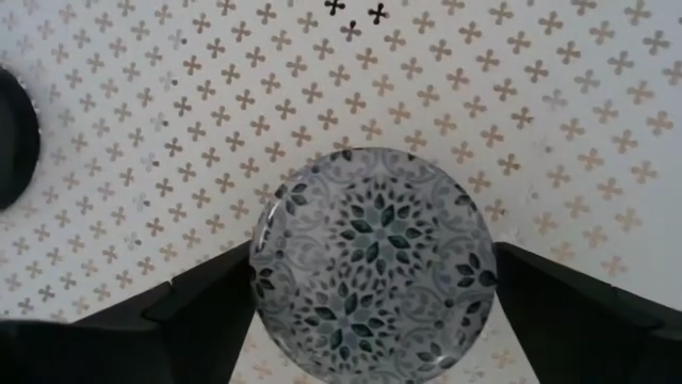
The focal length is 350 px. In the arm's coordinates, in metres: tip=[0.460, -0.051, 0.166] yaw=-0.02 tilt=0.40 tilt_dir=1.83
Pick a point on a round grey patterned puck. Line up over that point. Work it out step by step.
Round grey patterned puck: pixel (372, 266)
Going straight down, the gripper lands at: (376, 255)
Gap right in the image ≈ -0.001 m
Gap up in the image ≈ 0.000 m
Image right, in the arm's axes = (cos(yaw), sin(yaw)) = (cos(-0.02), sin(-0.02)) = (1.000, -0.020)
Image up, in the arm's axes = (-sin(yaw), cos(yaw)) = (0.020, 1.000)
Move = gap right × image right + gap up × image up = -0.001 × (1.000, -0.020) + 0.000 × (0.020, 1.000) = (-0.001, 0.000) m
Target = tip + move = (0.460, -0.051) + (-0.001, 0.000) = (0.459, -0.051) m
Distance to move = √((-0.001)² + 0.000²) = 0.001 m
Lined up to begin with (within 0.02 m)? 0.001 < 0.02, so yes
